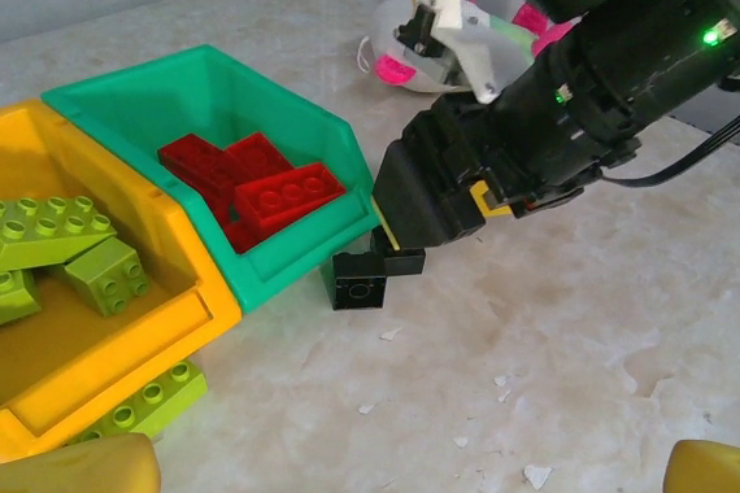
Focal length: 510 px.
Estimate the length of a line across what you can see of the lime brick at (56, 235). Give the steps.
Actual size ≈ 3.7 cm
Opposite edges: (55, 197), (58, 262)
Size in the image = sqrt((58 - 55)^2 + (262 - 197)^2) = 65 px
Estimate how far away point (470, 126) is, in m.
0.248
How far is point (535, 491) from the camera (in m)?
0.262
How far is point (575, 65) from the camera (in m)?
0.214
